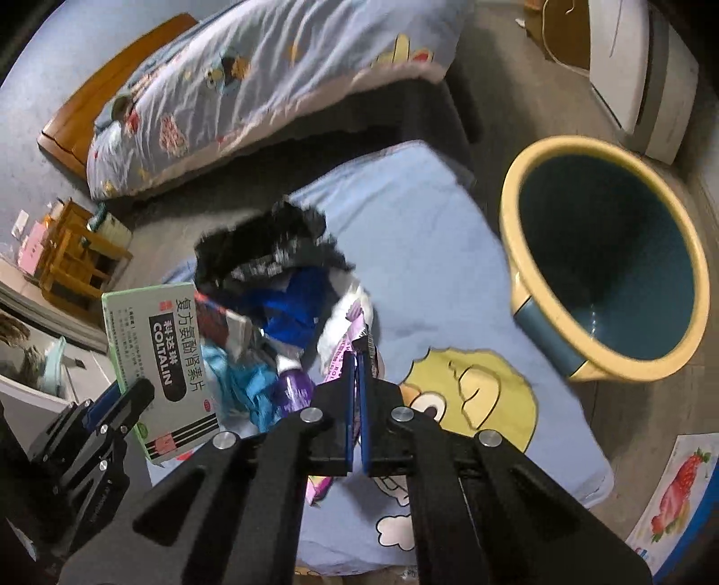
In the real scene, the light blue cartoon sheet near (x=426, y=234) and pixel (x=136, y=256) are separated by 137 cm, point to point.
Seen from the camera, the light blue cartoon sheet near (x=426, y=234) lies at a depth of 25 cm.
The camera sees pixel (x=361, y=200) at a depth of 29 cm.
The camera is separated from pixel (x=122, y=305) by 13 cm.
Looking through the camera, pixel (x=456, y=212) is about 25 cm away.
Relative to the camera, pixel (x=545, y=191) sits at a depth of 24 cm.
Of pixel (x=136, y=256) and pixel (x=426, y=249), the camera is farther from pixel (x=136, y=256).
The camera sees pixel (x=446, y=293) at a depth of 22 cm.
